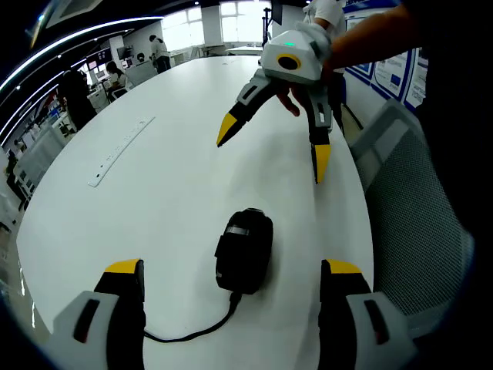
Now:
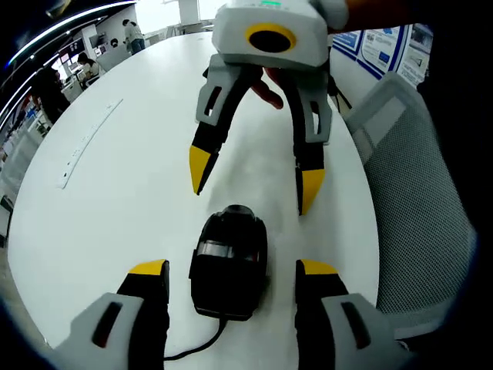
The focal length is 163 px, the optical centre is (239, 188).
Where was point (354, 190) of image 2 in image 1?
[352, 201]
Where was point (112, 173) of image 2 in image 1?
[148, 175]
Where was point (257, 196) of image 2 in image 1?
[270, 201]
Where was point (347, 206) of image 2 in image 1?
[344, 213]
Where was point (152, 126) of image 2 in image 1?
[185, 140]
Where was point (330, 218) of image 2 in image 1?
[328, 222]
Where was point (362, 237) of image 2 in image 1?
[357, 239]
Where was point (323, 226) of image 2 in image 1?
[322, 227]
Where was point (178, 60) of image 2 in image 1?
[205, 83]
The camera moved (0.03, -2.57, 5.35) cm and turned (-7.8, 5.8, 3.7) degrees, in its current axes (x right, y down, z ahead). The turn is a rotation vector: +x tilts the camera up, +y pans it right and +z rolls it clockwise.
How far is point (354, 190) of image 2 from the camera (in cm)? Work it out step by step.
Same point in image 1: (352, 201)
Lens distortion: too large to triangulate
Depth by eye ~ 20.1 cm
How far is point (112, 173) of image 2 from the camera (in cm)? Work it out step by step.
Same point in image 1: (148, 175)
Lens distortion: too large to triangulate
Depth by eye ~ 20.5 cm
